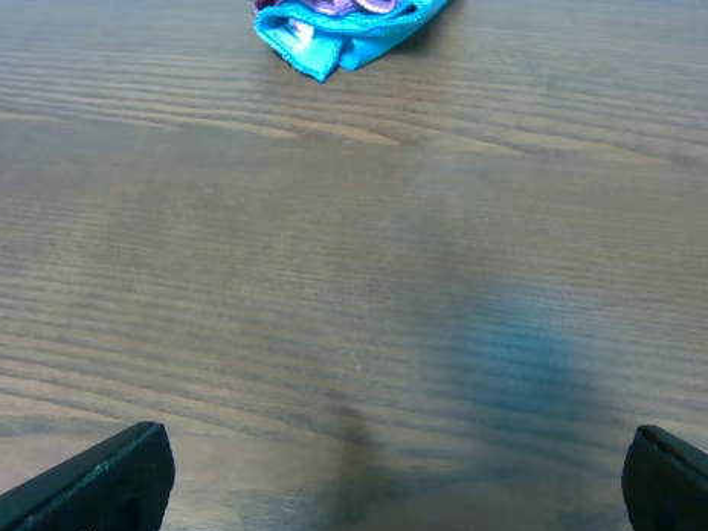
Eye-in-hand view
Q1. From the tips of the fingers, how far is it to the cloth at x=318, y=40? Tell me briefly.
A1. Around 11.9 in to the cloth at x=318, y=40.

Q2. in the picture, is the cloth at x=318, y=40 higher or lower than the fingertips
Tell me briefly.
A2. In the picture, the cloth at x=318, y=40 appears higher than the fingertips.

